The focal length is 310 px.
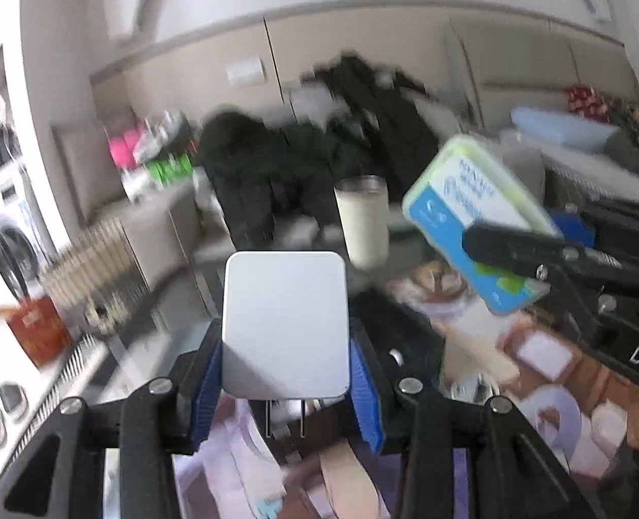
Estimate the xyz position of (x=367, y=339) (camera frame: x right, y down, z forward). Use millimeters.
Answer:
(17, 28, 105)

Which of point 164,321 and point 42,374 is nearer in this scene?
point 164,321

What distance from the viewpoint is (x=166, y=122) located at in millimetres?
1212

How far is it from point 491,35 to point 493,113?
1.465ft

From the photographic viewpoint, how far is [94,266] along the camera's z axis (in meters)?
0.909

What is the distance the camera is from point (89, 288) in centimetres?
92.0

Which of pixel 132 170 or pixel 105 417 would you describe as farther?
pixel 132 170

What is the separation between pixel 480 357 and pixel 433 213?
25.9cm

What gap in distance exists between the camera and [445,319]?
0.383 meters

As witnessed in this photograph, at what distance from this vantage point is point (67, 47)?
92.7 cm

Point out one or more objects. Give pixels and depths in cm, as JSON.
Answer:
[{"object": "bench", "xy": [238, 492], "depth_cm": 21.8}, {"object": "white wall charger", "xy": [286, 324], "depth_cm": 10.8}]

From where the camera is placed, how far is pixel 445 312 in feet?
1.293

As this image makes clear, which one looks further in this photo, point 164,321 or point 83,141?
point 83,141

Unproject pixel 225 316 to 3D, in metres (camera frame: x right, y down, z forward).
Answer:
(-0.033, 0.021, 0.107)

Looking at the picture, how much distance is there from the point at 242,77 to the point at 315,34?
0.413 m

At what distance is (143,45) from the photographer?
1.165 metres

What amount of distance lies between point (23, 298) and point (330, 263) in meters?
1.679

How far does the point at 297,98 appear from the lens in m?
1.113
